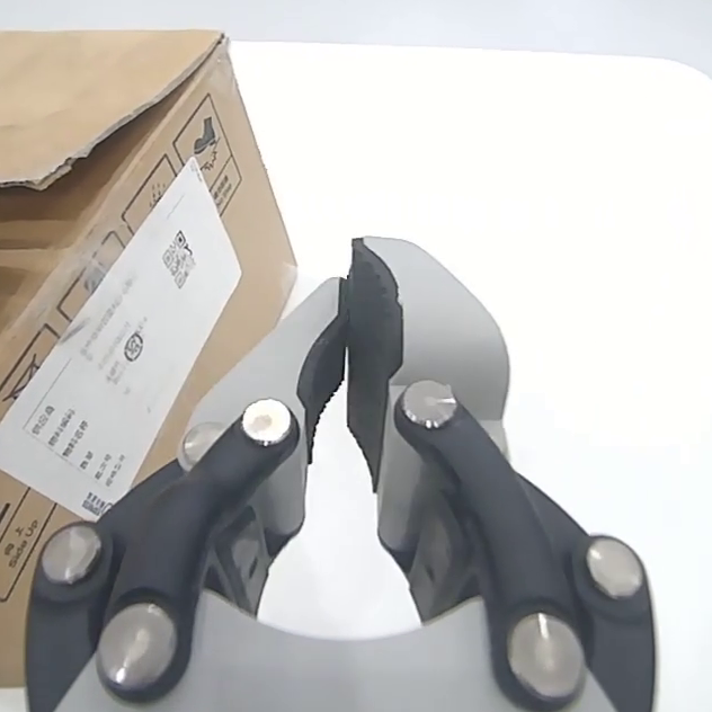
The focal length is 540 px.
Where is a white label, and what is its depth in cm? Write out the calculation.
Position in the image: (115, 361)
Opposite edges: (38, 491), (225, 229)
Apparent span = sqrt((225 - 38)^2 + (491 - 229)^2) = 322 px
Physical span: about 12.5 cm
Distance = focal length * physical span / apparent span = 540 * 12.5 / 322 = 21.0 cm
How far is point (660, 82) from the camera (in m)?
0.421
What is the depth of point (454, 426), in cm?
8.4
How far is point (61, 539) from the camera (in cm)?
6.9
